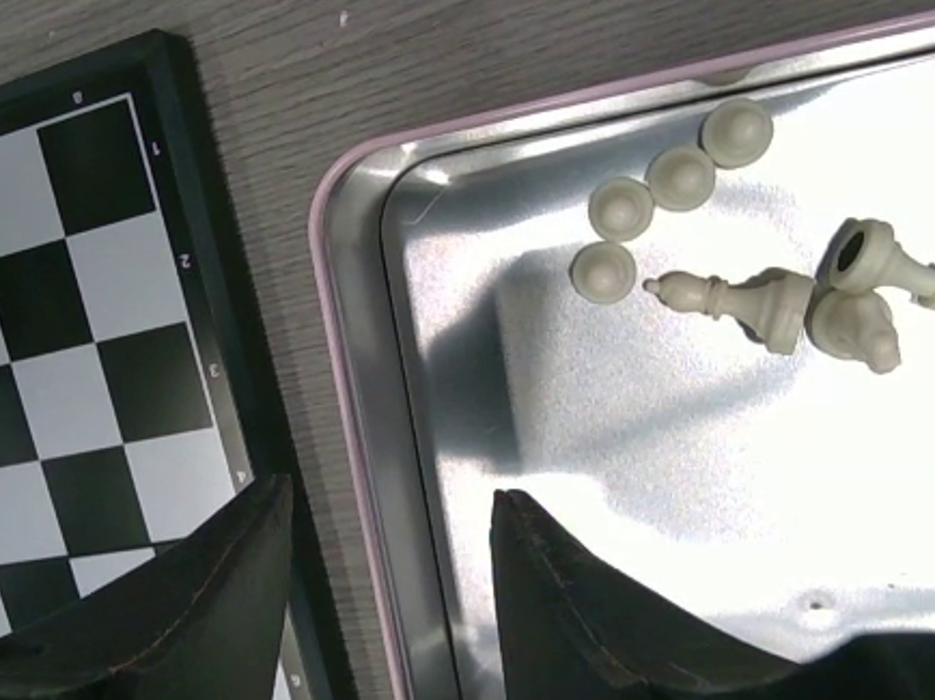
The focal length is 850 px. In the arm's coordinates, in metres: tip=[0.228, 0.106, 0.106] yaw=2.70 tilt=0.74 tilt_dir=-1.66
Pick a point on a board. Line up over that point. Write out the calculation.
Board: pixel (44, 399)
Spot straight below the gripper: (492, 412)
Offset right in the picture ≈ -0.136 m
Offset up in the picture ≈ -0.001 m
Picture right, in the arm's axes = (cos(yaw), sin(yaw)) = (cos(2.70), sin(2.70)) = (-0.904, 0.427)
Picture up, in the arm's axes = (-sin(yaw), cos(yaw)) = (-0.427, -0.904)
Move = offset right × picture right + offset up × picture up = -0.136 × (-0.904, 0.427) + (-0.001) × (-0.427, -0.904) = (0.123, -0.057) m
Goal = tip + move = (0.228, 0.106) + (0.123, -0.057) = (0.351, 0.049) m
Distance to move = √(0.123² + (-0.057)²) = 0.136 m
Lined up to begin with (within 0.02 m)? 0.136 ≥ 0.02, so no
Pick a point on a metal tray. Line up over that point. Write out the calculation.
Metal tray: pixel (811, 500)
Spot straight below the gripper: (492, 412)
Offset right in the picture ≈ 0.083 m
Offset up in the picture ≈ -0.018 m
Picture right, in the arm's axes = (cos(yaw), sin(yaw)) = (cos(2.70), sin(2.70)) = (-0.904, 0.427)
Picture up, in the arm's axes = (-sin(yaw), cos(yaw)) = (-0.427, -0.904)
Move = offset right × picture right + offset up × picture up = 0.083 × (-0.904, 0.427) + (-0.018) × (-0.427, -0.904) = (-0.067, 0.052) m
Goal = tip + move = (0.228, 0.106) + (-0.067, 0.052) = (0.161, 0.158) m
Distance to move = √((-0.067)² + 0.052²) = 0.085 m
Lined up to begin with (within 0.02 m)? 0.085 ≥ 0.02, so no
